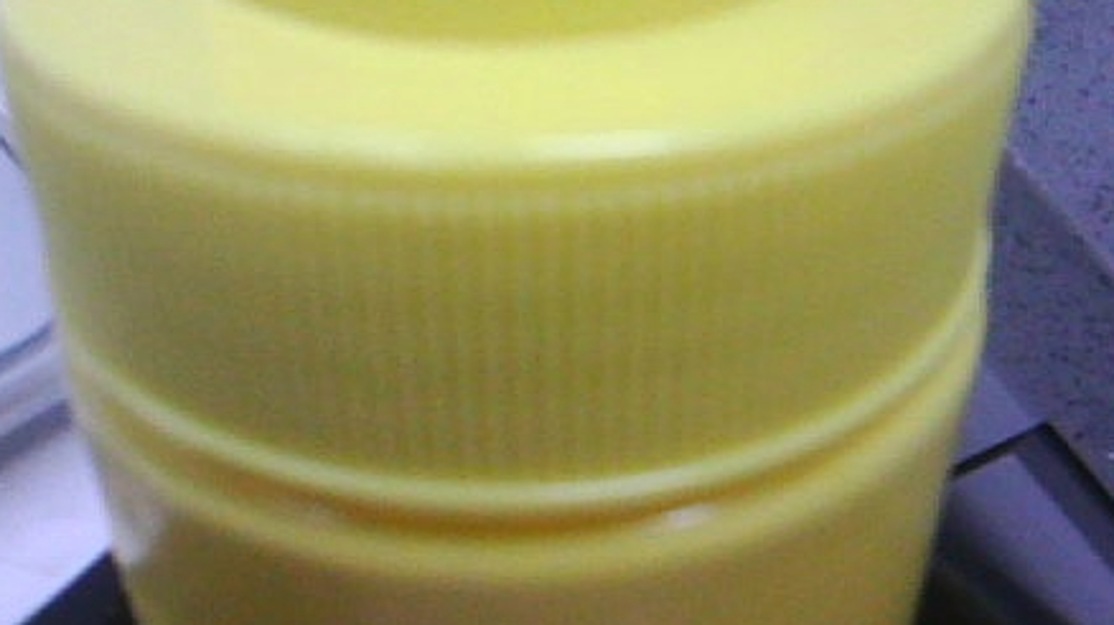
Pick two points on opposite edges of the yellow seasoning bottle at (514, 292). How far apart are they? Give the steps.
True span: about 5.3 cm
Opposite edges: (57, 292), (980, 292)
Apparent span = 980 - 57 = 923 px
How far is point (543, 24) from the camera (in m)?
0.062
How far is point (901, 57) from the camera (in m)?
0.062
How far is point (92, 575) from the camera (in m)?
0.095
